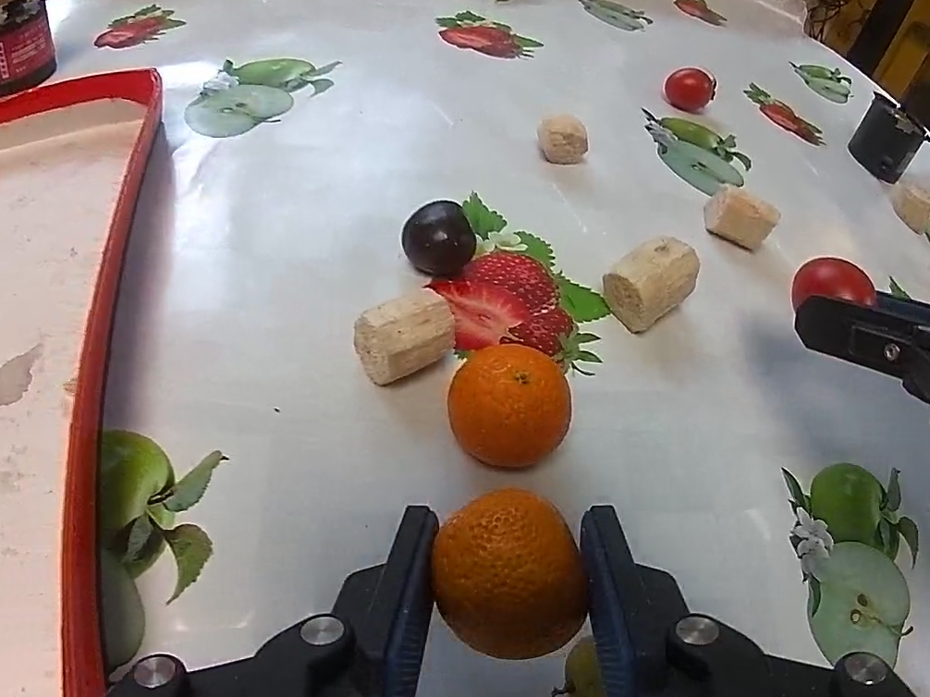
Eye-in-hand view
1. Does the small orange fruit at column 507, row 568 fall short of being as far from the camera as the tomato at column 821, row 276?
yes
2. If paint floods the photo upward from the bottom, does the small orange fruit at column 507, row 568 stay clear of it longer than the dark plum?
no
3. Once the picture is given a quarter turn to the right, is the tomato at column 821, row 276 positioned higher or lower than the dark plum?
lower
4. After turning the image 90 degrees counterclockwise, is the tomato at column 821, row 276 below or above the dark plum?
above
